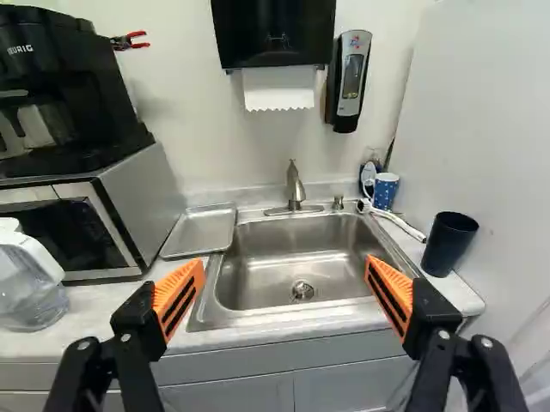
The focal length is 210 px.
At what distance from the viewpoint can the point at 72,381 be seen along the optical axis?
8.1cm

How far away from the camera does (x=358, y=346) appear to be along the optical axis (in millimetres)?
532

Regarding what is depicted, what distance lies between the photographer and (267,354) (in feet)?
1.65

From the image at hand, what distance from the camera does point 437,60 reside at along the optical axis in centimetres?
56.0

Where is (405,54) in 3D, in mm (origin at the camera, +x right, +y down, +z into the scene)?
(422, -554, 692)

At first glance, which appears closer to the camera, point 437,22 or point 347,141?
point 437,22

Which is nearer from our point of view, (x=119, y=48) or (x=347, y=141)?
(x=119, y=48)

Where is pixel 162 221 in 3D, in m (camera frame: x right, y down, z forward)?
(-0.422, 0.024, 0.712)

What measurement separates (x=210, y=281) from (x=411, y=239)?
2.153 feet

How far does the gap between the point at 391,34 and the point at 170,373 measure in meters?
1.20

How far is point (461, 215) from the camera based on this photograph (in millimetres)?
507

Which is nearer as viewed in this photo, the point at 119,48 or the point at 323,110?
the point at 119,48

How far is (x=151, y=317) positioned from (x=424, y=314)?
0.484 feet

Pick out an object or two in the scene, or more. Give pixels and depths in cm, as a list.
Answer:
- steel sink (301,258): 90.2 cm
- tall dark cup (449,245): 49.4 cm

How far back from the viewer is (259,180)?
0.91 metres

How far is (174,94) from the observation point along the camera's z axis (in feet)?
2.29

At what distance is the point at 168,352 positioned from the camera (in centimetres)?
45.2

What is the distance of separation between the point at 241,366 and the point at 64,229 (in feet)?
1.82
